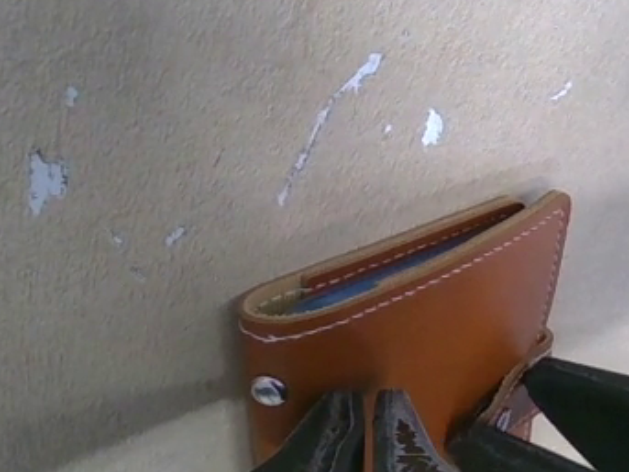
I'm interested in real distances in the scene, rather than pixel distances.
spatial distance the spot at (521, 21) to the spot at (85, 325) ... 10 centimeters.
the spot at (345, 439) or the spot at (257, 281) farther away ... The spot at (257, 281).
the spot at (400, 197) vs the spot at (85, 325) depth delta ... 3 centimeters.
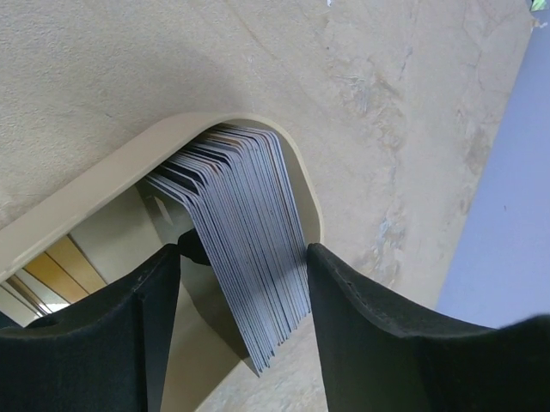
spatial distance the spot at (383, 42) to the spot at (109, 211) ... 20 centimeters.
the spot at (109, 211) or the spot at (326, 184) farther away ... The spot at (326, 184).
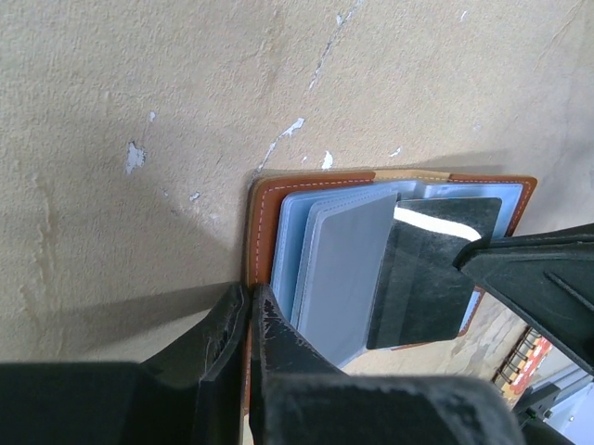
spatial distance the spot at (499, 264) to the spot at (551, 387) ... 42 centimeters.
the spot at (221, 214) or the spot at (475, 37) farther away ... The spot at (475, 37).
